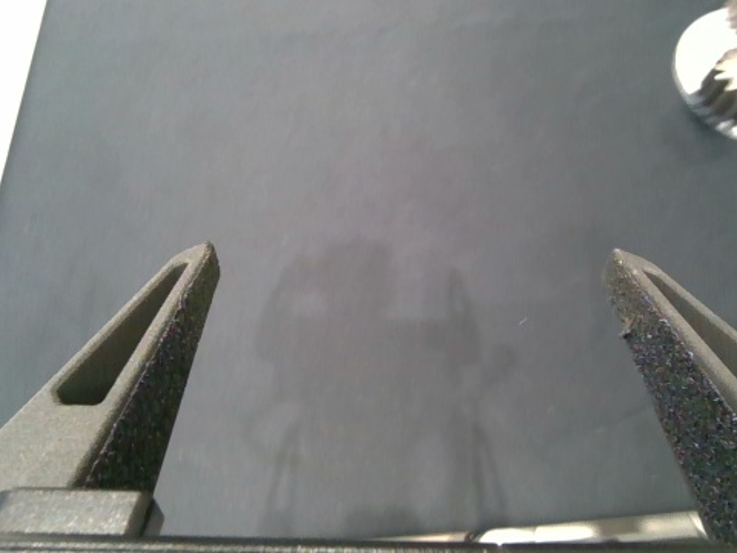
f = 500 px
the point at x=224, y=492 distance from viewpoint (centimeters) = 27.5
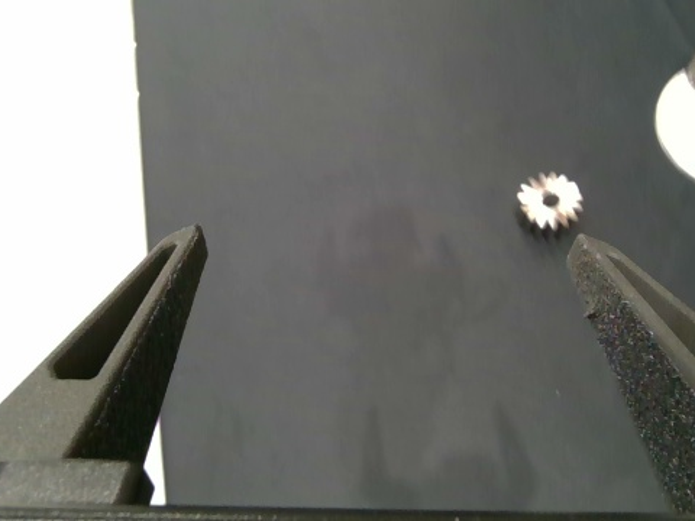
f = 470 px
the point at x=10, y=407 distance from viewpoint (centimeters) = 7.1
